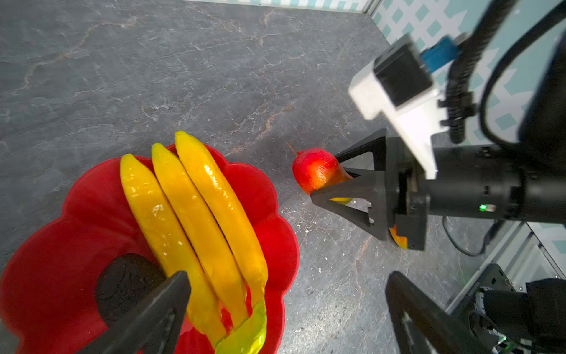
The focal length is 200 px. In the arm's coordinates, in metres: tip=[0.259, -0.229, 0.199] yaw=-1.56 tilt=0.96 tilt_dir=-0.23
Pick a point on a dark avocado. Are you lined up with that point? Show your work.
Dark avocado: at (125, 282)
Where the gripper would land if lowered straight down: (241, 279)
Error right in the image ≈ -0.106 m
Error up in the image ≈ -0.001 m
Image right, in the arm's axes = (cos(yaw), sin(yaw)) = (cos(-1.56), sin(-1.56)) = (0.011, -1.000)
Image up, in the arm's axes = (-sin(yaw), cos(yaw)) = (1.000, 0.011)
Move = error right × image right + error up × image up = -0.106 × (0.011, -1.000) + (-0.001) × (1.000, 0.011) = (-0.002, 0.106) m
Goal = tip + move = (0.259, -0.229) + (-0.002, 0.106) = (0.257, -0.123) m
Length of the move = √((-0.002)² + 0.106²) = 0.106 m
Lined up (within 0.02 m)? 0.106 ≥ 0.02, so no
